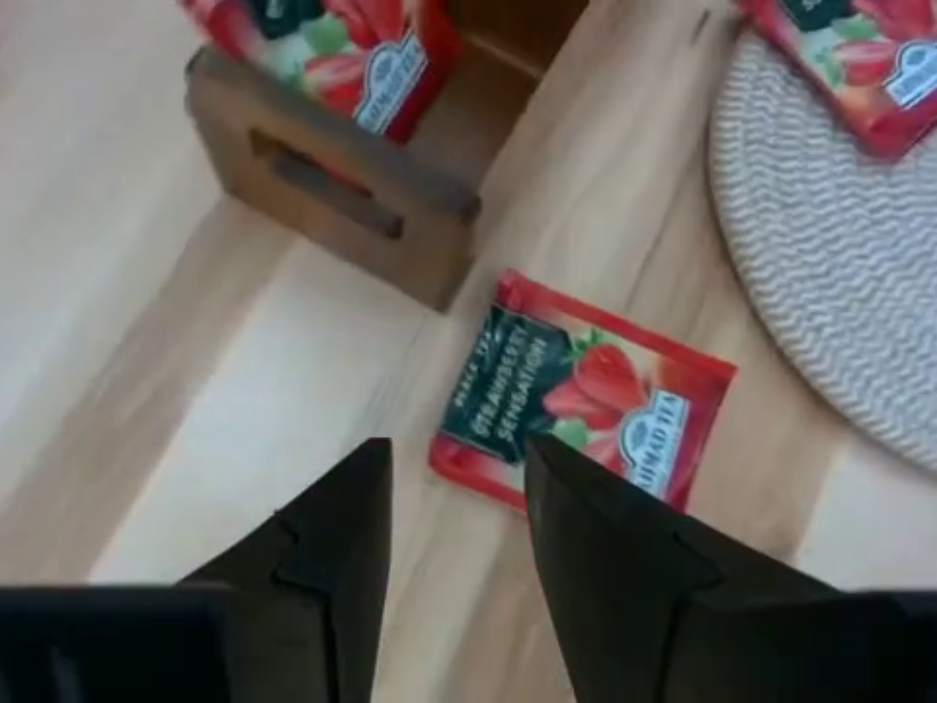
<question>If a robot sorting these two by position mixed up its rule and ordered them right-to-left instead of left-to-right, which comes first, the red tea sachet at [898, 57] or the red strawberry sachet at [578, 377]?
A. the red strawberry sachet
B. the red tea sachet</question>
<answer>B</answer>
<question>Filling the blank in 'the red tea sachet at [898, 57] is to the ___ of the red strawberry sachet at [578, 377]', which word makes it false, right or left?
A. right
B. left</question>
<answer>B</answer>
